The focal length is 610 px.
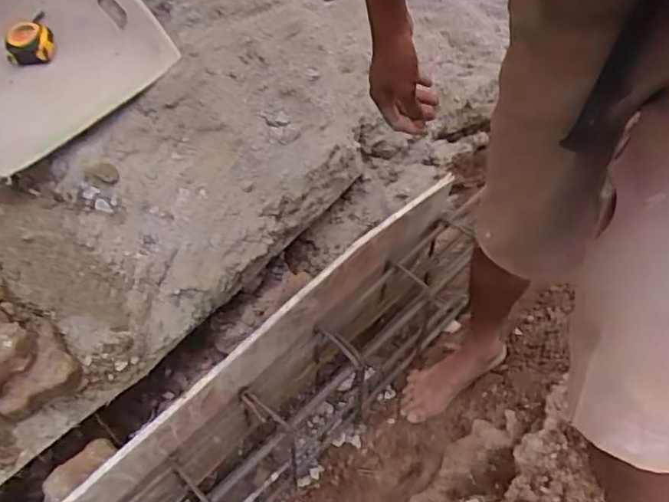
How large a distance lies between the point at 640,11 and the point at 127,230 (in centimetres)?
75.1

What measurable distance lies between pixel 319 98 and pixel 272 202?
0.784ft

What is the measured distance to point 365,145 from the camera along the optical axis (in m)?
1.224

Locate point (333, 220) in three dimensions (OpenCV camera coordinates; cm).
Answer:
(-0.2, -6.2, 126.4)

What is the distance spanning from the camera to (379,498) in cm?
101.4

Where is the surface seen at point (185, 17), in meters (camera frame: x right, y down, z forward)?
(-0.273, -0.427, 1.138)

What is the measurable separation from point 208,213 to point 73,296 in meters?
0.248

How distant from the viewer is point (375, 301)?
1.143 m

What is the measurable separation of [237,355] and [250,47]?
58.7 centimetres

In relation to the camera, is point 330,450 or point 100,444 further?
point 330,450

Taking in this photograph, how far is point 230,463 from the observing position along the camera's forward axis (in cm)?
106.7

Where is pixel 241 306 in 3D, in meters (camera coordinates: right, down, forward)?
(-0.171, 0.103, 1.102)

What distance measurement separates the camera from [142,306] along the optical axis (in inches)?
36.90

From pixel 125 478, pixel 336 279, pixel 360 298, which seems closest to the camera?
pixel 125 478

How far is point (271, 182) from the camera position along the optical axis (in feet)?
3.497

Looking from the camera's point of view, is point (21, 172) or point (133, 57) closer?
point (21, 172)

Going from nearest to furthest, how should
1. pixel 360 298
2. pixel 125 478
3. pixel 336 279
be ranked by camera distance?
pixel 125 478, pixel 336 279, pixel 360 298

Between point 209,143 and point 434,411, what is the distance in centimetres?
63.1

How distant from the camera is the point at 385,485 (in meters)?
1.034

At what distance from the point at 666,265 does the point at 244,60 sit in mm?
966

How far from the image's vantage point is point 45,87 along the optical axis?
3.621 feet

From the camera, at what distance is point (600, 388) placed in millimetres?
300

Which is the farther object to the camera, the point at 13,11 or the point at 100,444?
the point at 13,11
